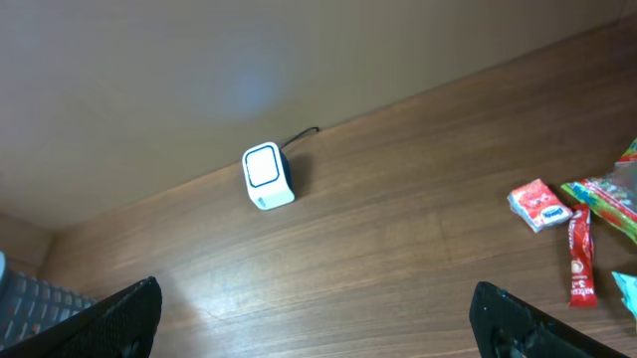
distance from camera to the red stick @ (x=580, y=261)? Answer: roughly 453 millimeters
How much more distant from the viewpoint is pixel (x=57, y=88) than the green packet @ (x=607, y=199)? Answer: roughly 144 millimeters
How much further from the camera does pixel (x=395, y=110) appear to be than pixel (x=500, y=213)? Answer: roughly 195 millimeters
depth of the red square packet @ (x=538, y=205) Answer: roughly 499 millimeters
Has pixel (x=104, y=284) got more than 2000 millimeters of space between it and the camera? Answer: nope
